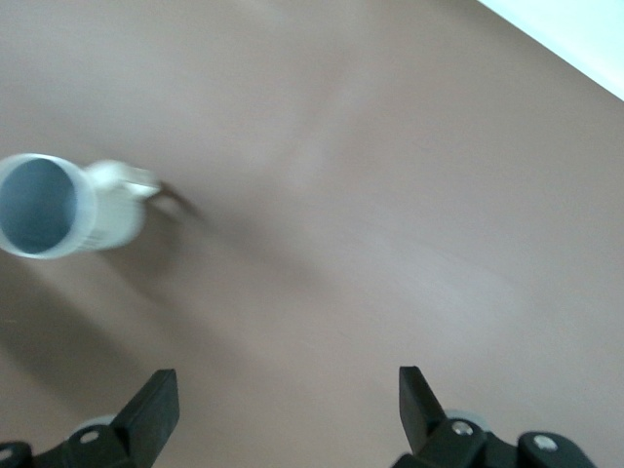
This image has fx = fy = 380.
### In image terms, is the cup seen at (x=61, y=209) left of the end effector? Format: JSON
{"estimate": true}

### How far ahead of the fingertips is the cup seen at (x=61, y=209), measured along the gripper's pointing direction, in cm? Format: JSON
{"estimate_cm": 18.7}

